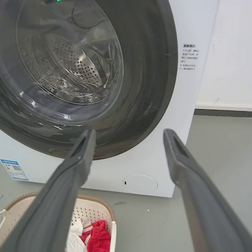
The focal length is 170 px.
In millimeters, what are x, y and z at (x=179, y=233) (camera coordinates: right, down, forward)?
(166, 338, 538)

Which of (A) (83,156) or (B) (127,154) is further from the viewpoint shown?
(B) (127,154)

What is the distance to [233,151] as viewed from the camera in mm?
817

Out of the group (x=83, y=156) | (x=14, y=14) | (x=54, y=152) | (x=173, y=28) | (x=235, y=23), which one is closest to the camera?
(x=83, y=156)

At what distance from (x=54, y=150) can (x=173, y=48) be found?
15.41 inches

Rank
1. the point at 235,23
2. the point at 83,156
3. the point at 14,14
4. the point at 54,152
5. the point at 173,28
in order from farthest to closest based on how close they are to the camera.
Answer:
the point at 235,23 → the point at 54,152 → the point at 14,14 → the point at 173,28 → the point at 83,156

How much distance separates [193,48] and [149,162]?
0.323 m

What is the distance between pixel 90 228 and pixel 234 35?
0.981m

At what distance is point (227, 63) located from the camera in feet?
2.824

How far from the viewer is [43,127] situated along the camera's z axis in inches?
17.94

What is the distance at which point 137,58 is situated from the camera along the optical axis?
0.996 ft

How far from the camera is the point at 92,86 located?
0.437 meters

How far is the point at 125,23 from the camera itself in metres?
0.276

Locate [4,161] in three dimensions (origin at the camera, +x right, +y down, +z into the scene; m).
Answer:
(-0.436, 0.129, 0.614)

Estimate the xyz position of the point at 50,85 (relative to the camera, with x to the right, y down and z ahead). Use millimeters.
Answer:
(-199, -108, 450)

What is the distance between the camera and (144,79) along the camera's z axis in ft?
1.050

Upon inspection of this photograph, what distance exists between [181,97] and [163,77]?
0.293 feet

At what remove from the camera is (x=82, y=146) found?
0.099 m

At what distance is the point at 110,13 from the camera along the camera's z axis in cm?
27.6

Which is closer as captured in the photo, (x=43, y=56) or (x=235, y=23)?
(x=43, y=56)

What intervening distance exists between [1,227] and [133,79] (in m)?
0.499

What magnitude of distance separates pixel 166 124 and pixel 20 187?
0.643 meters
